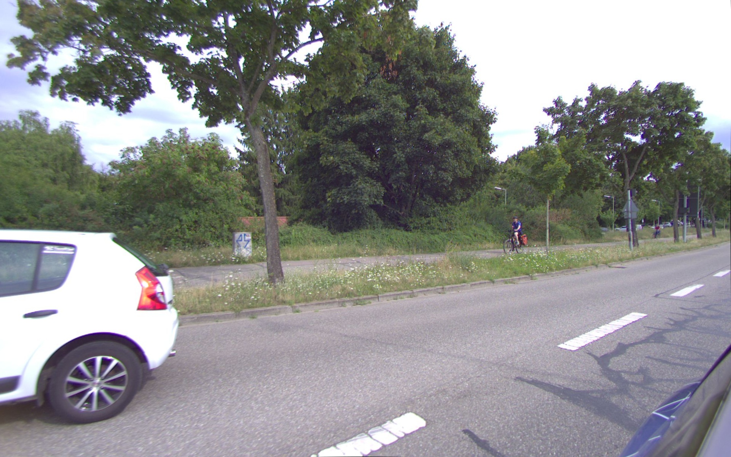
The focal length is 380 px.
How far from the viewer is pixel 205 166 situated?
1472 centimetres

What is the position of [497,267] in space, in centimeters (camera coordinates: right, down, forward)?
(437, 133, 1203)

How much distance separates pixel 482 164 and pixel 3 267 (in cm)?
2024

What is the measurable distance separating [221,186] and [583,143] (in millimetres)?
20142

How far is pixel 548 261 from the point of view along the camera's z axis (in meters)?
13.0

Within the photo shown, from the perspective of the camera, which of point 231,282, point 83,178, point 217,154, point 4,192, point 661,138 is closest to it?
point 231,282

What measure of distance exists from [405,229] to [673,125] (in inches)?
678

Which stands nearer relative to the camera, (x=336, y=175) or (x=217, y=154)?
(x=217, y=154)

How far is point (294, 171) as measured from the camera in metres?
21.4

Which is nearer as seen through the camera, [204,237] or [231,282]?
[231,282]

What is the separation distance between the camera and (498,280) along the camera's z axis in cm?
1067

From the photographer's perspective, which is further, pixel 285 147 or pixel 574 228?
pixel 285 147

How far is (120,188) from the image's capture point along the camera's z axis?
1473cm

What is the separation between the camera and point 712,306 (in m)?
7.21

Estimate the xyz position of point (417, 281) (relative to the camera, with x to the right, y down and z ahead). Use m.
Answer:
(1.41, 1.38, 9.45)

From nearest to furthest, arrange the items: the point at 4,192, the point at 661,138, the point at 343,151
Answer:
1. the point at 4,192
2. the point at 343,151
3. the point at 661,138

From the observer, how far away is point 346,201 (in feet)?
56.1

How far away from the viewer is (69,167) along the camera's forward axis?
3399 cm

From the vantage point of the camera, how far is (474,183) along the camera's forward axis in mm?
21875

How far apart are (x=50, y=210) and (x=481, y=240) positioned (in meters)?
19.4

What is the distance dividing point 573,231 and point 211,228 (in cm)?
2831

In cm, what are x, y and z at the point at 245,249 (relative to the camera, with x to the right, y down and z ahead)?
(-404, 85, 1327)

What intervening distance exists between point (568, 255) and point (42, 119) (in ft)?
143
